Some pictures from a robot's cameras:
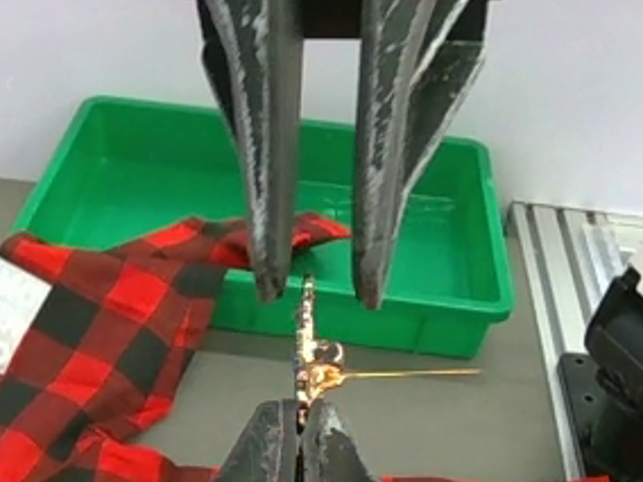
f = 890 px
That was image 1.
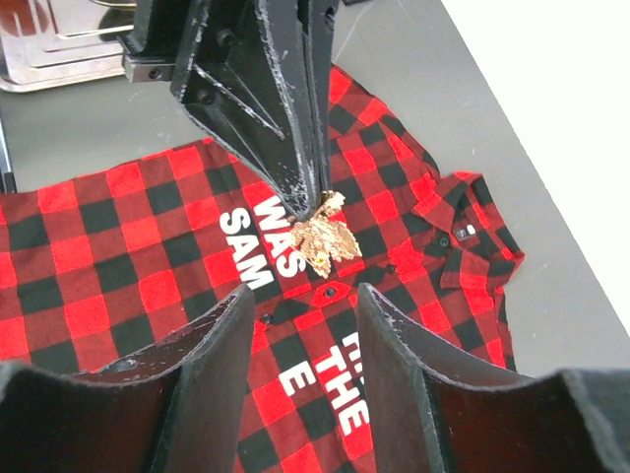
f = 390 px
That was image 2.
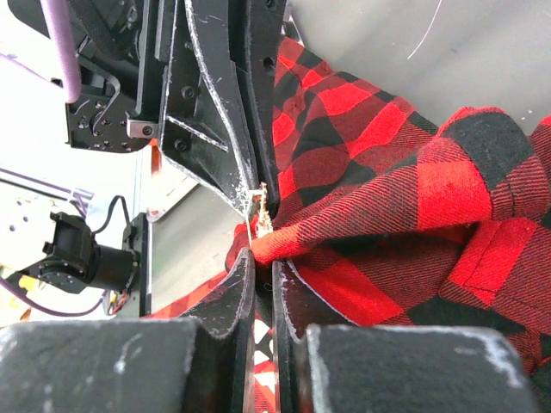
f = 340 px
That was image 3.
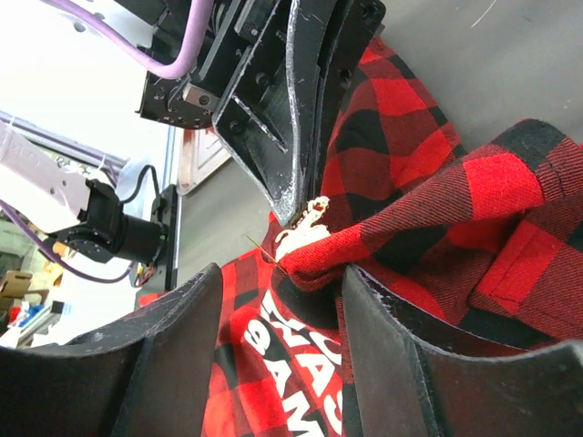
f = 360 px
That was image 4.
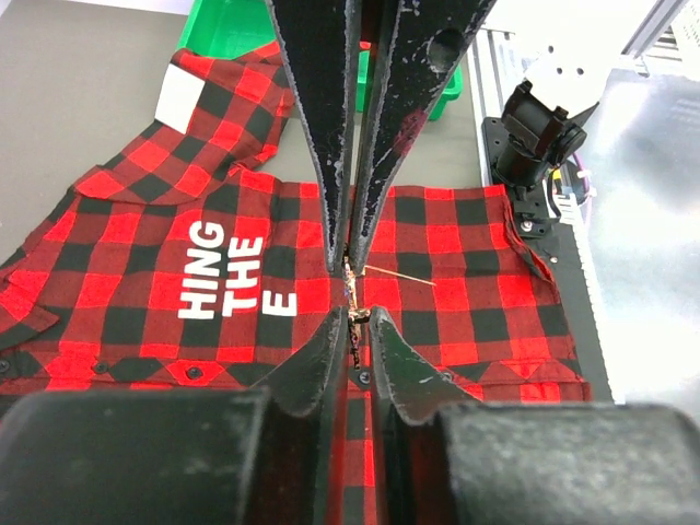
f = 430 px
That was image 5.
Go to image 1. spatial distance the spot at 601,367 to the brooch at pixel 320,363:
44.4 centimeters
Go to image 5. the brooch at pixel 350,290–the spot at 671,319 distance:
51.6 centimeters
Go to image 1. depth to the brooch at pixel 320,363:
14.9 centimeters
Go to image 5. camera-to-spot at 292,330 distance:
44.5 centimeters
